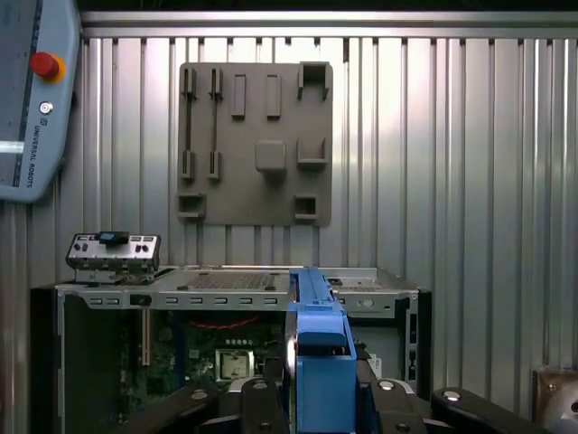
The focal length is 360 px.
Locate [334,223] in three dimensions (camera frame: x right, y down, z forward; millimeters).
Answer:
(62, 3, 486)

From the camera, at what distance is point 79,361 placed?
13.88 inches

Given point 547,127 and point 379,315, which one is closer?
point 379,315

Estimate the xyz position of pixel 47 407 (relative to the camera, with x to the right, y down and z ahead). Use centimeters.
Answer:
(-21.7, 16.7, 31.8)

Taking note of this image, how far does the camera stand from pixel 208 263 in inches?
19.14

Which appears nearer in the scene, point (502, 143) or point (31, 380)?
point (31, 380)

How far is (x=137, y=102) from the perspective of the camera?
1.600 feet

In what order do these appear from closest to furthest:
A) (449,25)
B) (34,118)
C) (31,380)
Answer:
(31,380)
(34,118)
(449,25)

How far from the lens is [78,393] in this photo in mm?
351

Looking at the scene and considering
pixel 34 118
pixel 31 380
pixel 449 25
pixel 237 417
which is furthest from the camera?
pixel 449 25

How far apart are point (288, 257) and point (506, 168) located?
0.321 meters

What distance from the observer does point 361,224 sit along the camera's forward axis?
487mm

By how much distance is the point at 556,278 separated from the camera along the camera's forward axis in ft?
1.588

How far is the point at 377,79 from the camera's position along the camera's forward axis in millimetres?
487

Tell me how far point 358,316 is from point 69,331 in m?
0.270

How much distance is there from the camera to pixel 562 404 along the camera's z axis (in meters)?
0.466

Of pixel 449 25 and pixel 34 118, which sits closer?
pixel 34 118

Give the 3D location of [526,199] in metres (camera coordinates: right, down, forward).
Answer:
(0.325, -0.030, 0.484)

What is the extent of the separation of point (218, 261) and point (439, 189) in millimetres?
317

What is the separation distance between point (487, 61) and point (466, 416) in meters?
0.524

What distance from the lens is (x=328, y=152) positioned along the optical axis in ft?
1.464

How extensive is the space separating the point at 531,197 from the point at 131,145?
1.816ft

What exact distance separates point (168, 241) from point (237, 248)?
96 millimetres
